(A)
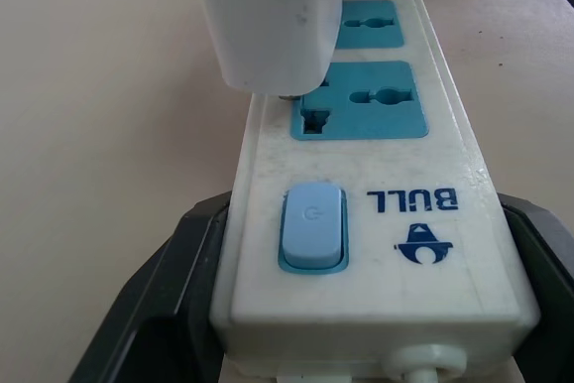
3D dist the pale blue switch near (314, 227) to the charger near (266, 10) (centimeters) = 4.0
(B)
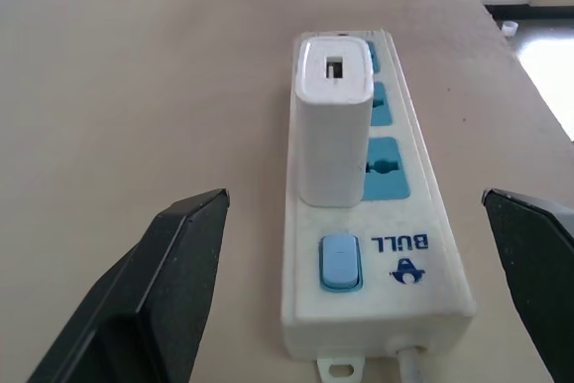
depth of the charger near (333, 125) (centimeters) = 11.1
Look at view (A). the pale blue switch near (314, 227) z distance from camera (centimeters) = 7.2
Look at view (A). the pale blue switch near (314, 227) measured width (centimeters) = 1.1
